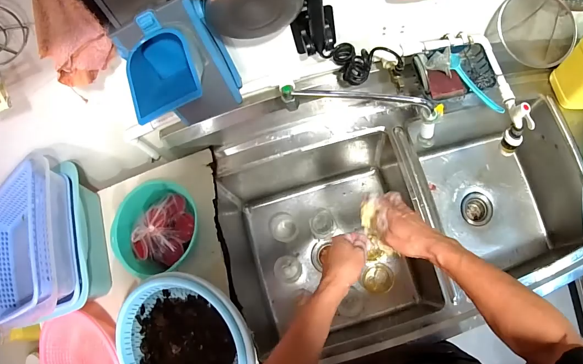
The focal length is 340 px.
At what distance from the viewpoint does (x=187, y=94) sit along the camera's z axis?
405mm

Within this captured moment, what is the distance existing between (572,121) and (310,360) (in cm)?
94.6

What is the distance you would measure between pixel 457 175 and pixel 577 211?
42.3cm

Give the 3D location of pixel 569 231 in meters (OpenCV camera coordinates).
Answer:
(0.866, 0.143, 0.796)

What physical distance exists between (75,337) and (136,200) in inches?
18.59

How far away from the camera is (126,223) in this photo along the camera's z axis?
28.41 inches

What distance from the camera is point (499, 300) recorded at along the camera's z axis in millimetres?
365

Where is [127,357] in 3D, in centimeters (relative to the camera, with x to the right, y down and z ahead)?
(-38.7, 37.1, 62.0)

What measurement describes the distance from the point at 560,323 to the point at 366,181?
0.780 metres

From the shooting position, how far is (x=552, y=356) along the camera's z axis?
276 mm

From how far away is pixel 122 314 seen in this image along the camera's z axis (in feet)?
2.076

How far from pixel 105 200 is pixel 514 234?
4.140 feet

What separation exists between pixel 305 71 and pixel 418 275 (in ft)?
2.095

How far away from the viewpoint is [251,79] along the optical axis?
2.194ft

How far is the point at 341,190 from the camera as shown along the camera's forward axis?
103.6cm

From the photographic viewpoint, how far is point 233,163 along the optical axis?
824mm

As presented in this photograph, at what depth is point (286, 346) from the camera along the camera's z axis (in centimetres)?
43.4

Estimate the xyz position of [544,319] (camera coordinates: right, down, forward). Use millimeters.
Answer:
(307, 170, 308)
